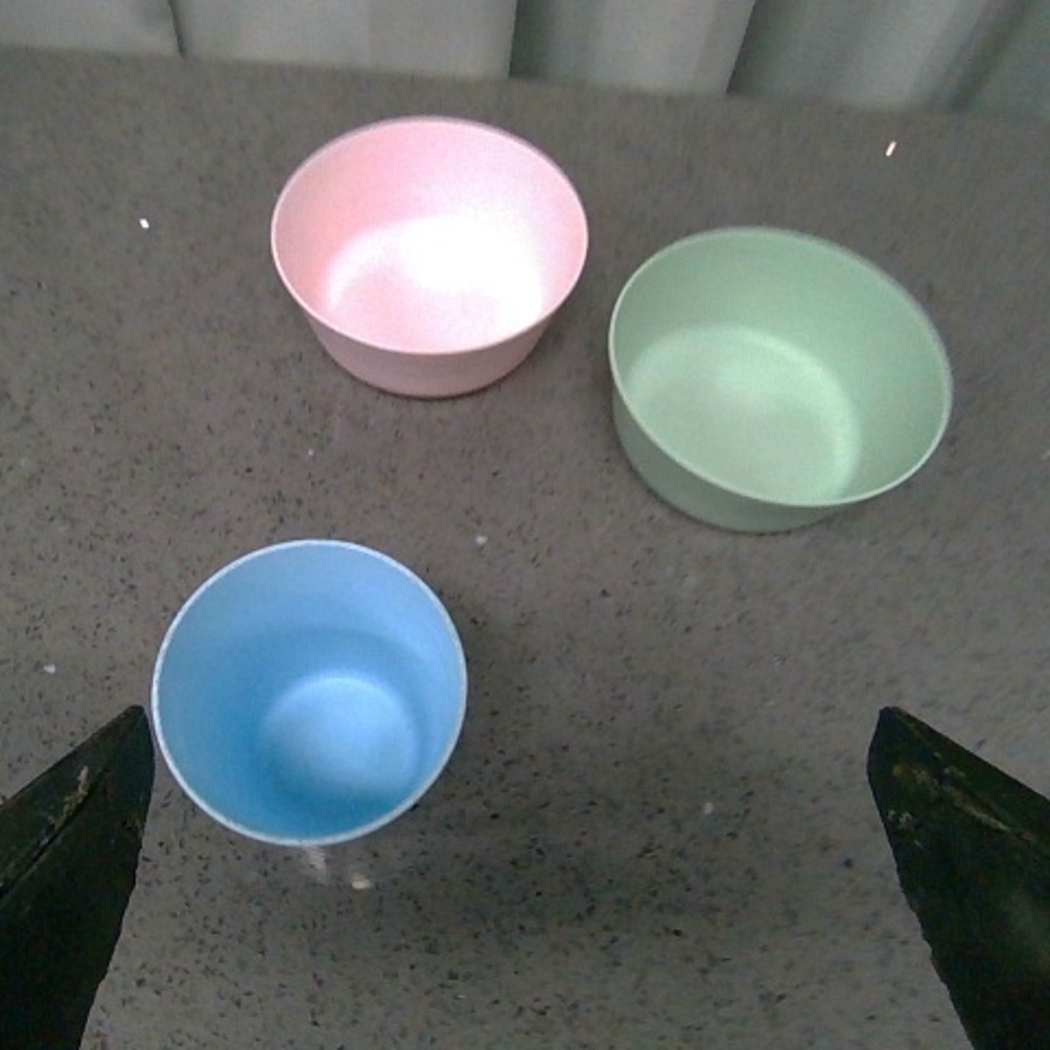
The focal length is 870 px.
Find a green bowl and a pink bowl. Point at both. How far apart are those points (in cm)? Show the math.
Green bowl: at (784, 377), depth ≈ 34.9 cm
Pink bowl: at (429, 239), depth ≈ 38.0 cm
Difference across the image ≈ 15.7 cm
Depth difference = 38.0 − 34.9 = 3.1 cm
Distance = √(difference across the image² + depth difference²) = √(15.7² + 3.1²) = 16.0 cm
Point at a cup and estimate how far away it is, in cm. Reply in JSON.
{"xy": [307, 690], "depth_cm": 29.1}
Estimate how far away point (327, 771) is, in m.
0.279
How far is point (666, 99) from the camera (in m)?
0.433
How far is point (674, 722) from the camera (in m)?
0.291
